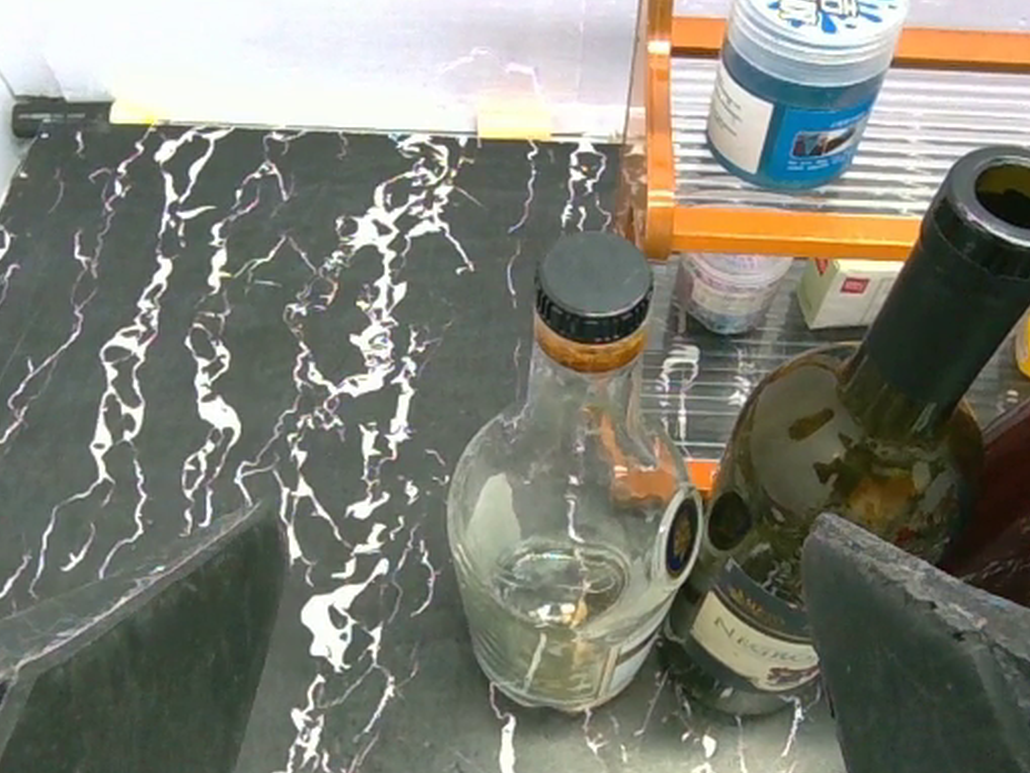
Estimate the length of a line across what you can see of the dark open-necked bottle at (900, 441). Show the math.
Actual size ≈ 6.7 cm
Edge pixels: (761, 381), (978, 475)
Apparent size = √((978 - 761)² + (475 - 381)²) = 236 px
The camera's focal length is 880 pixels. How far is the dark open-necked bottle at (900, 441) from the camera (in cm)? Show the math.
Depth = focal length × actual size / apparent size = 880 × 6.7 / 236 = 25.0 cm
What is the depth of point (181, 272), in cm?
53.2
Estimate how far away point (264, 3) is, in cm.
55.5
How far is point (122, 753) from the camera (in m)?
0.095
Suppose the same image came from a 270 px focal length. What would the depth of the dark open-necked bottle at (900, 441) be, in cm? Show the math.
Depth = focal length × actual size / apparent size = 270 × 6.7 / 236 = 7.7 cm
